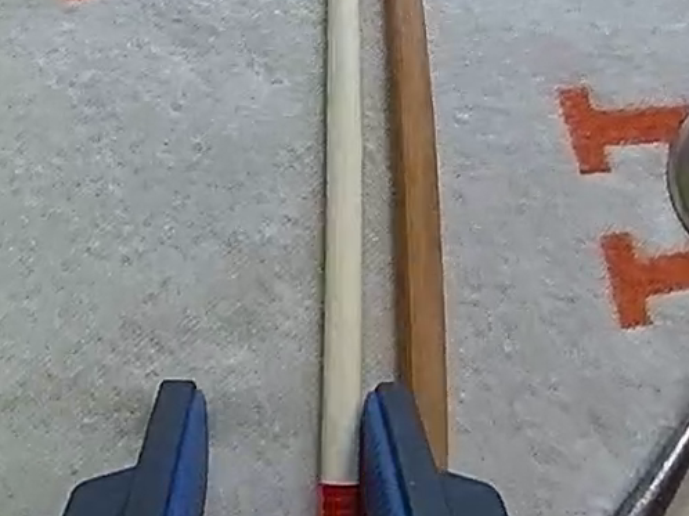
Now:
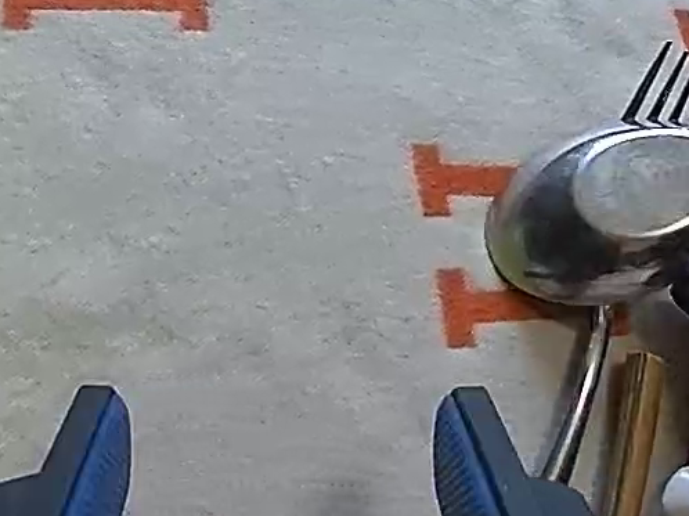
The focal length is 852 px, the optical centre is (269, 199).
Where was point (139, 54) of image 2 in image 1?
[228, 12]
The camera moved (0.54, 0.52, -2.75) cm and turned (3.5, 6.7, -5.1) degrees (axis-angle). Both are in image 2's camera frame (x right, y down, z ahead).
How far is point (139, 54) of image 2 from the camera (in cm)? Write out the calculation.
In image 1: (228, 12)
Lens distortion: small
With the camera's turn undone = (228, 12) rotated by (-3.5, -6.7, 5.1) degrees = (143, 57)
Shift in x = 143 - 139 = 4 px, too small to triangulate
Depth ≈ 17.8 cm
